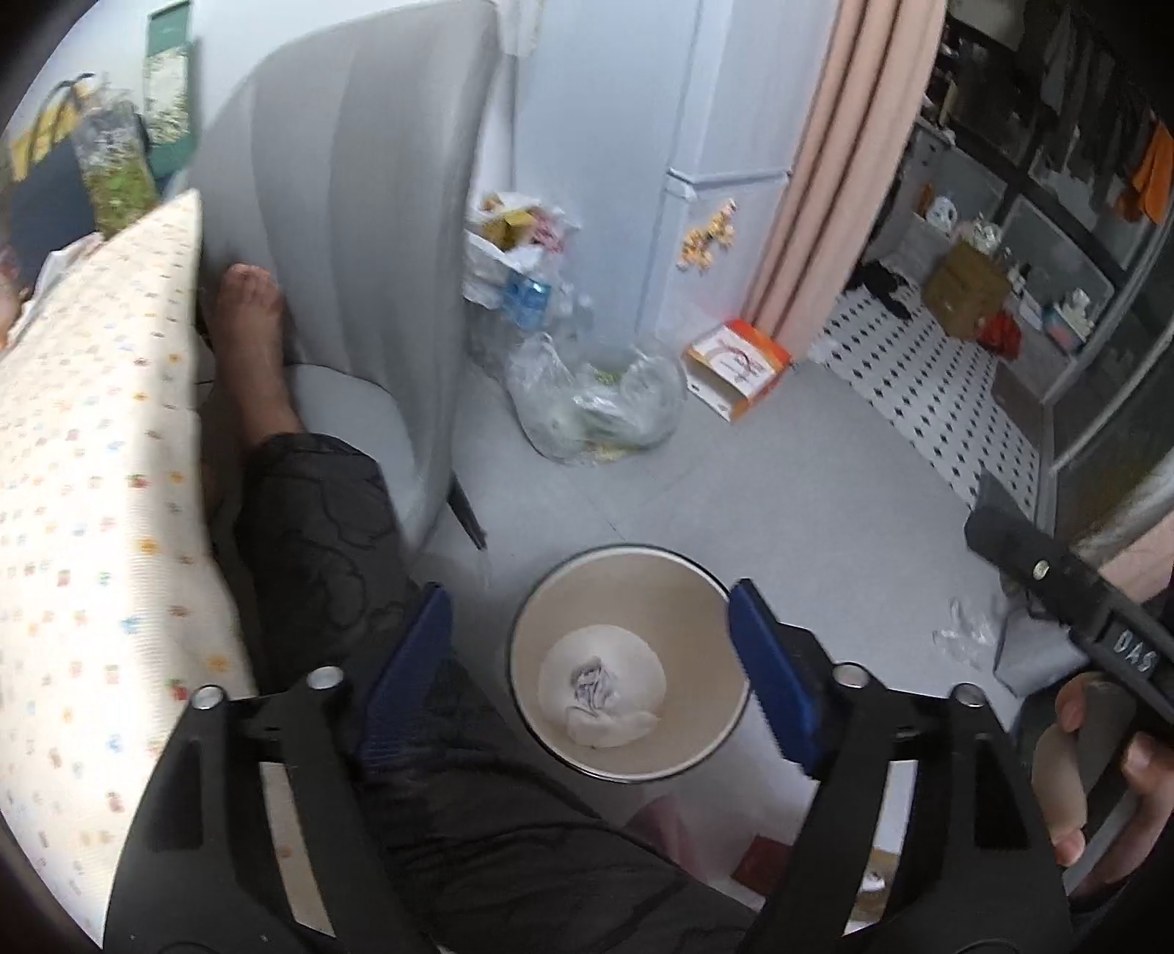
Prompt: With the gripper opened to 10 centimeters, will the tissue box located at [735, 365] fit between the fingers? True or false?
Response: False

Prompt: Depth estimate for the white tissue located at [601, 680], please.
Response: 58.5 centimeters

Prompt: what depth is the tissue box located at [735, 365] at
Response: 109.7 centimeters

